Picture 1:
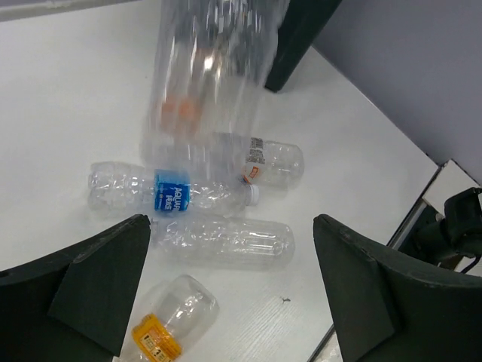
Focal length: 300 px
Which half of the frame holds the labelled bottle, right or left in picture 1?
Left.
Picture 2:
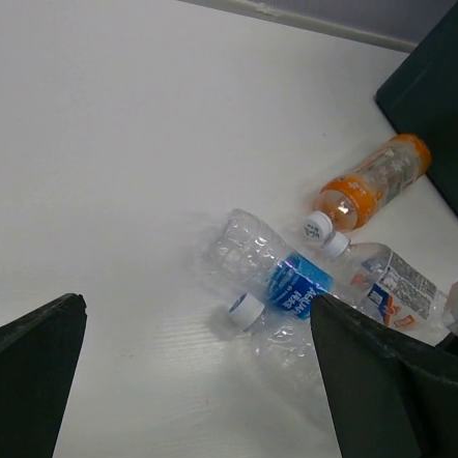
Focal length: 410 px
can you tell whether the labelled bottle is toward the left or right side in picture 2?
Right.
